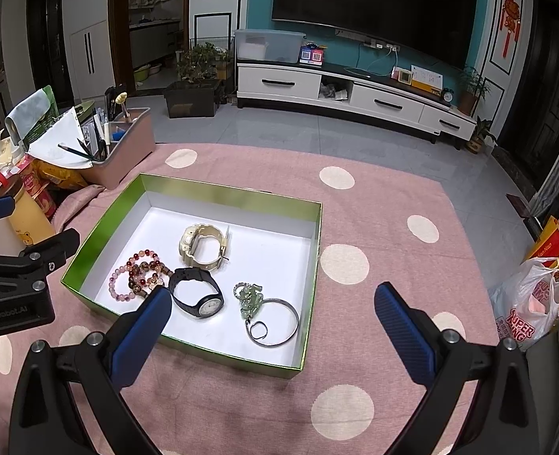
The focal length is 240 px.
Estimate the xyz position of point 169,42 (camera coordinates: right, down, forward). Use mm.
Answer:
(-1619, -2703, 2549)

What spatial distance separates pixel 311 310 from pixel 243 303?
0.316ft

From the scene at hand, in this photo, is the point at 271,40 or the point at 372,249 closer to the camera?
the point at 372,249

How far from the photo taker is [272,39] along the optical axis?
130.3 cm

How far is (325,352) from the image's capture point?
0.255 m

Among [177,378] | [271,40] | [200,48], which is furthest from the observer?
[200,48]

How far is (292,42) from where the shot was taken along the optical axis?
1.308 metres

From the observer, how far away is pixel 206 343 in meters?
0.248

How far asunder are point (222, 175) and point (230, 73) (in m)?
1.652

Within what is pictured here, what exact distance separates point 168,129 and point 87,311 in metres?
1.556

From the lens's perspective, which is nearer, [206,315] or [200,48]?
[206,315]

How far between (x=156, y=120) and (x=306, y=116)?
1154mm

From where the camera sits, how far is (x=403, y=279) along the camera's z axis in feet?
1.073

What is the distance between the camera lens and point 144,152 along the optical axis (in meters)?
0.467

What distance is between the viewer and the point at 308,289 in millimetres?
265

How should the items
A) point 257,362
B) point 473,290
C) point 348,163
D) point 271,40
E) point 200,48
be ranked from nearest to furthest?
point 257,362 < point 473,290 < point 348,163 < point 271,40 < point 200,48

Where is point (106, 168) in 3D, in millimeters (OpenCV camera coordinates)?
(-324, -107, 363)

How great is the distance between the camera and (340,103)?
5.282 feet

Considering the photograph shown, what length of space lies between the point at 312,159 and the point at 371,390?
0.443 metres

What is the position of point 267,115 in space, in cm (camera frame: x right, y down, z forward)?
(-8.9, -82.9, 167.3)

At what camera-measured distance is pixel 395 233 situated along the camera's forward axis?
1.272 ft

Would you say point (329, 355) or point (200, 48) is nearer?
point (329, 355)

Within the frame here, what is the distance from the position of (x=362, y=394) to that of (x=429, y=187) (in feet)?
1.548
